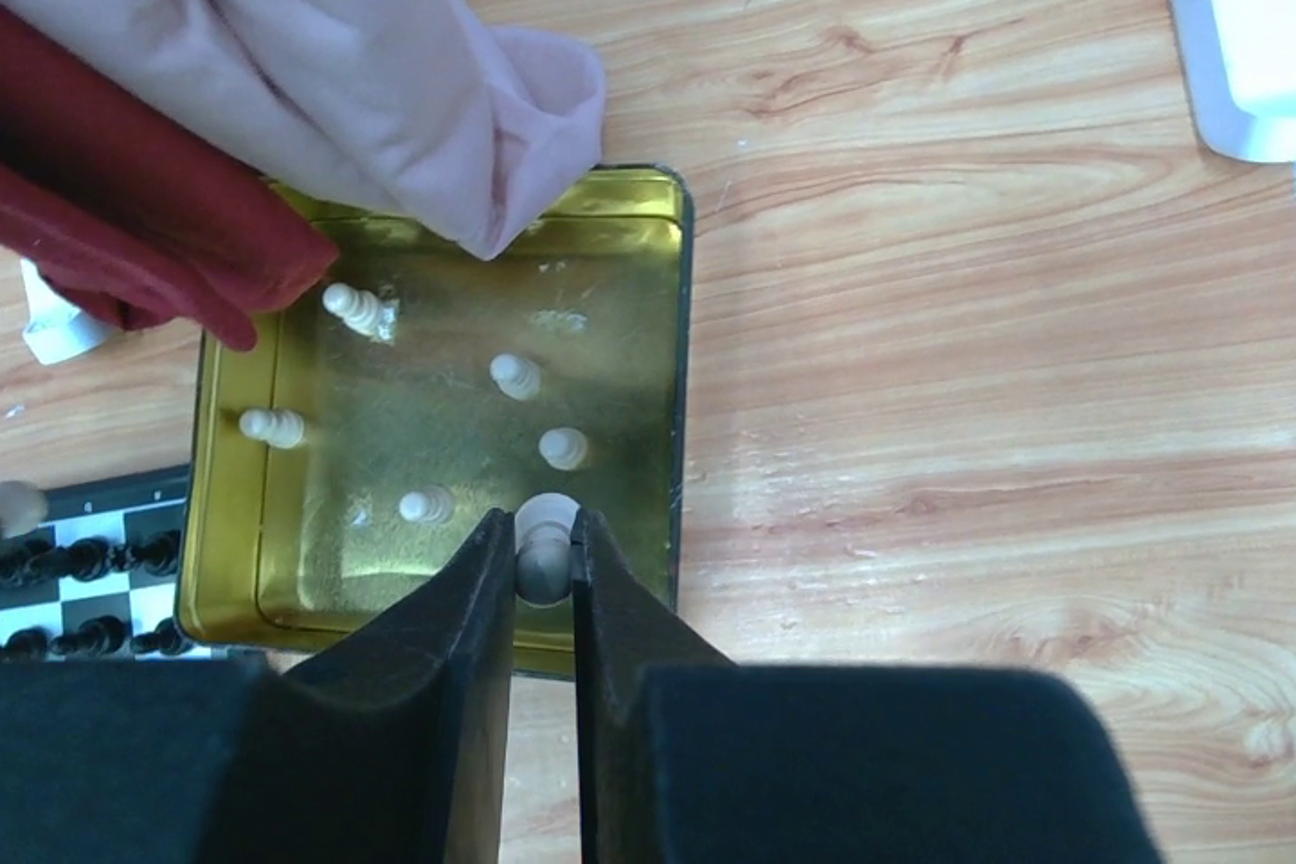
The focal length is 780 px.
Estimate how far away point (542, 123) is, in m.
0.225
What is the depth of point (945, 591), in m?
0.275
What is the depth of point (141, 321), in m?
0.324
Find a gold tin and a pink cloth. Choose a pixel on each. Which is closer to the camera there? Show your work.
Gold tin: at (306, 553), depth ~ 31.4 cm
Pink cloth: at (418, 112), depth ~ 17.9 cm
Compare the depths: 17.9 < 31.4
Closer: pink cloth
